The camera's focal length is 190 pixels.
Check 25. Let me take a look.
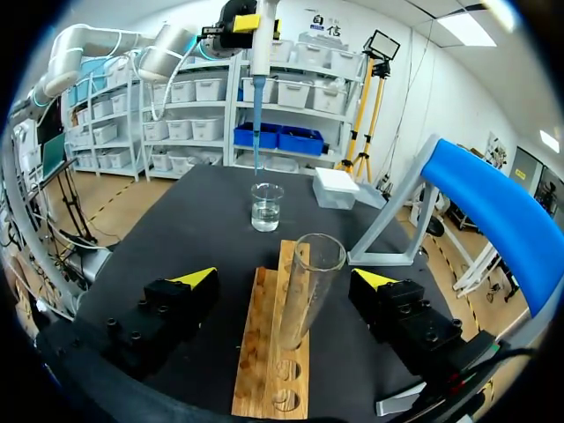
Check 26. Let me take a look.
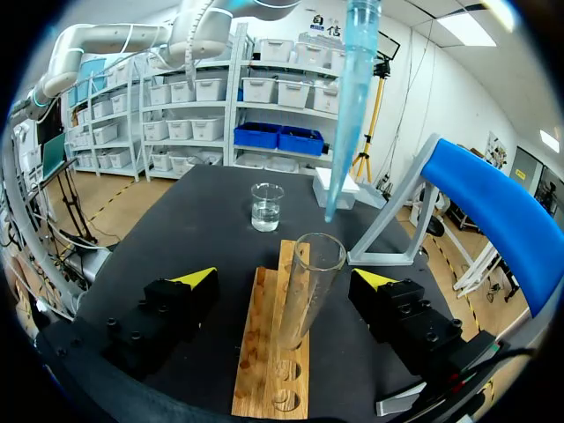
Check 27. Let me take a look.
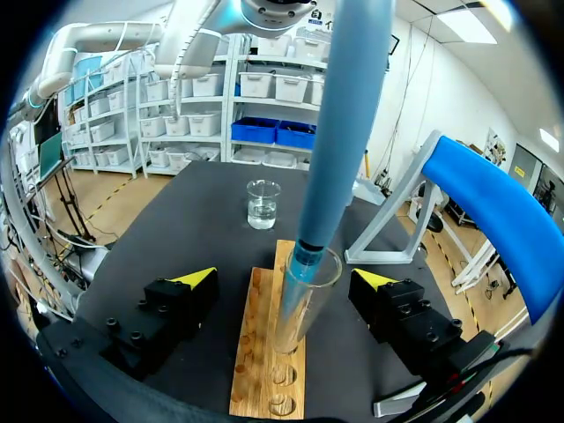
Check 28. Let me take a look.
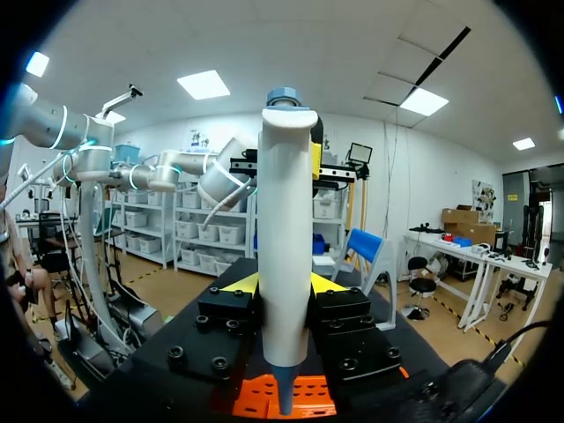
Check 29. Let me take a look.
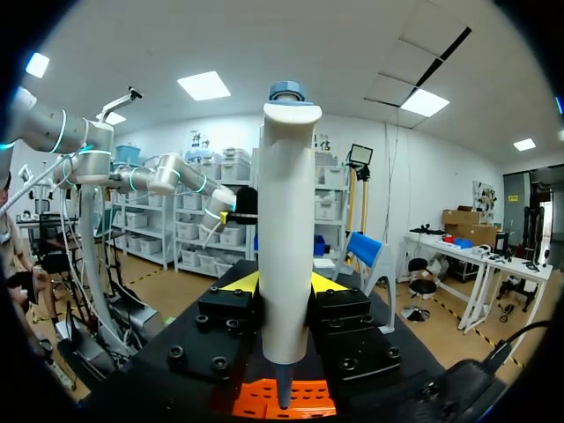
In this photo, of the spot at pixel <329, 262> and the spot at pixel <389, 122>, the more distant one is the spot at pixel <389, 122>.
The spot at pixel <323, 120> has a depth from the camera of 108 in.
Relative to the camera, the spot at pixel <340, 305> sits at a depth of 3 in.
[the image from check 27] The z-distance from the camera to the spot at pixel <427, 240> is 65 in.
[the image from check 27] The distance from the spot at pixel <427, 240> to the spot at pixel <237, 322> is 88 in.
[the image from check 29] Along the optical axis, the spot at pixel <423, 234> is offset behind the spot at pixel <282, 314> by 75 in.
